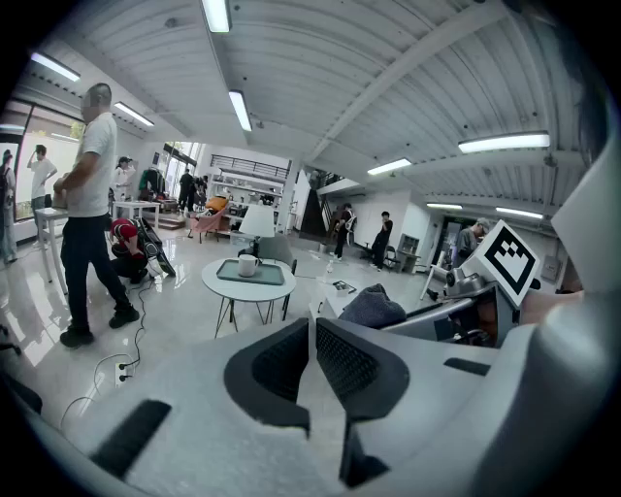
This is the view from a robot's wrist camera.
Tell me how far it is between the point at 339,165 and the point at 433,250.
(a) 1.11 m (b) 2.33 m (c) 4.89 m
(c)

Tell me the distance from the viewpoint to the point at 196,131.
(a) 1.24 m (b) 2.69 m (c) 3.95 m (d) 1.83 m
(b)

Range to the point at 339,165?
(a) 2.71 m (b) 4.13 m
(b)

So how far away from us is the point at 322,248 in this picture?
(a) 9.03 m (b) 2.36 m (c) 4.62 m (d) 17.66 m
(c)

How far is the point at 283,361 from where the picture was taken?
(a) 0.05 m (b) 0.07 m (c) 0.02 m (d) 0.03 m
(b)

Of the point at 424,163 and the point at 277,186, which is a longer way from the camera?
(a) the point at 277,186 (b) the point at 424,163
(a)

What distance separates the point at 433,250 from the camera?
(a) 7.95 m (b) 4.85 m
(b)

